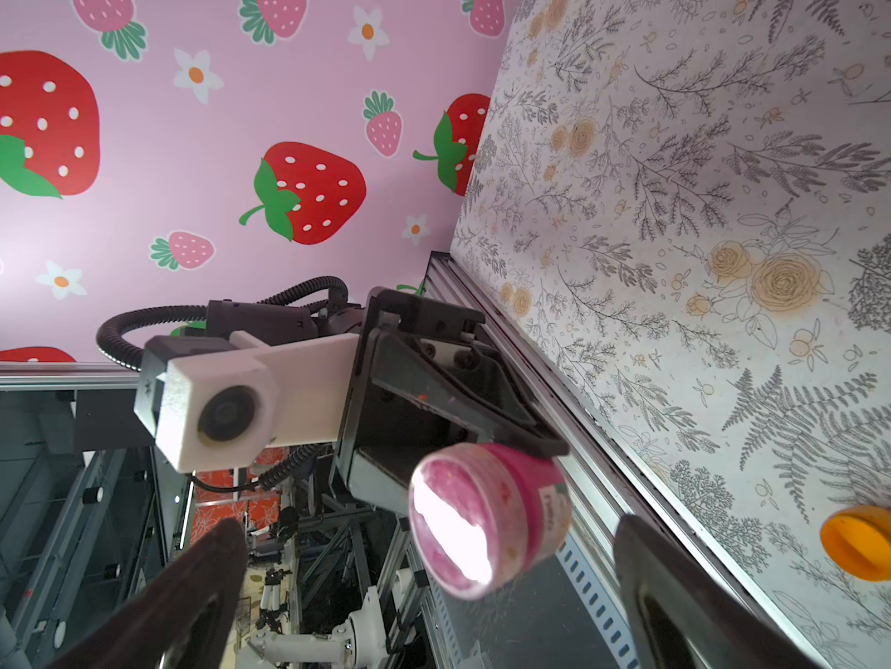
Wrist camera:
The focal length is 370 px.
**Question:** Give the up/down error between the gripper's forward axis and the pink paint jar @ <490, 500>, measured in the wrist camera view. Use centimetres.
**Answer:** 1.3 up

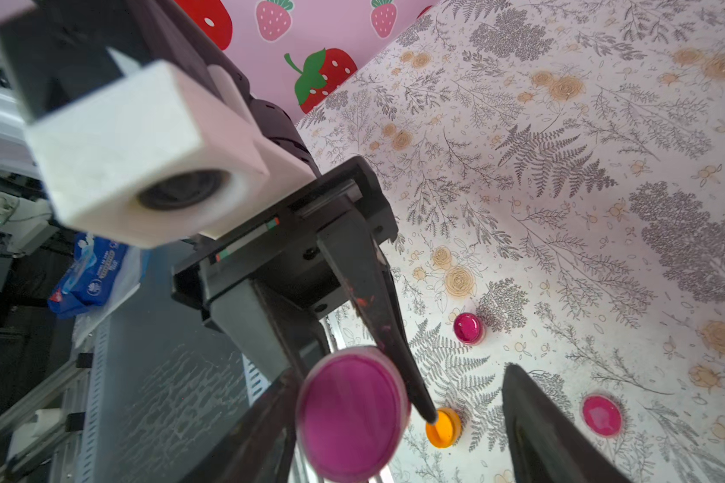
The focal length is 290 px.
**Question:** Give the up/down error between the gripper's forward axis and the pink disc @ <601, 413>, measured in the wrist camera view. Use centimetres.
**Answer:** 18.7 down

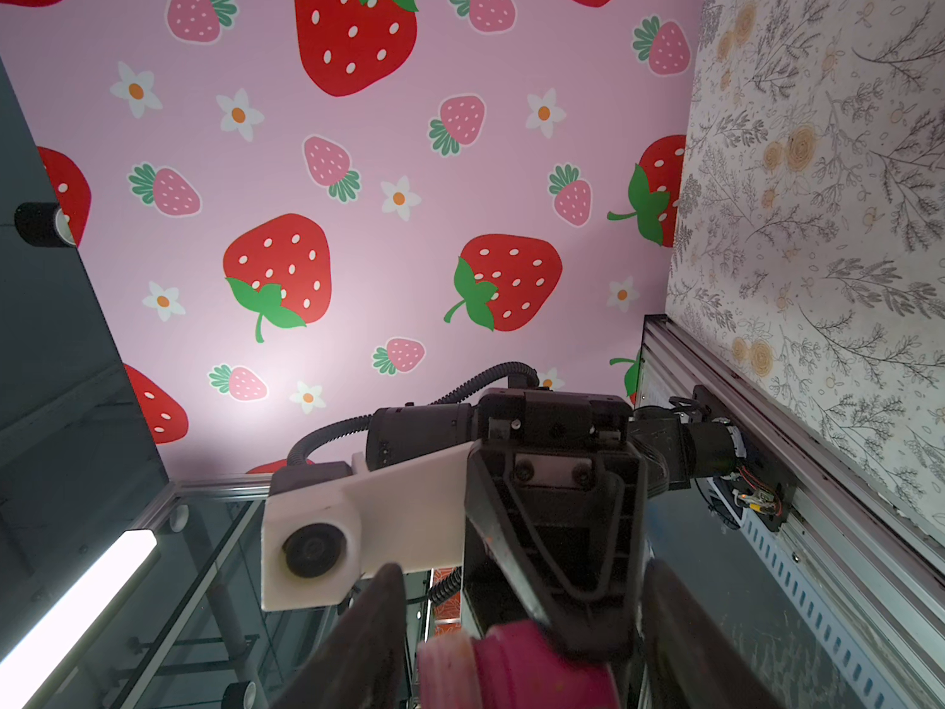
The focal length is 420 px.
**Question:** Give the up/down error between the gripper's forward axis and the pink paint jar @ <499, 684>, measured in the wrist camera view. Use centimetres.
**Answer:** 0.6 down

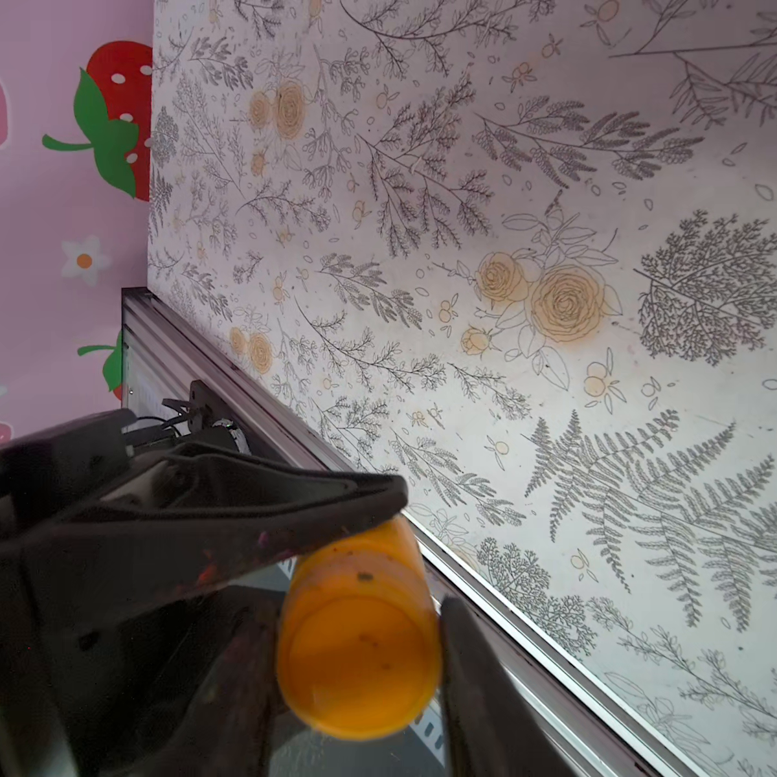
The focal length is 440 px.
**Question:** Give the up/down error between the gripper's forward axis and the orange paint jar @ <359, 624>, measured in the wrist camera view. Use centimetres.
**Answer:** 1.2 up

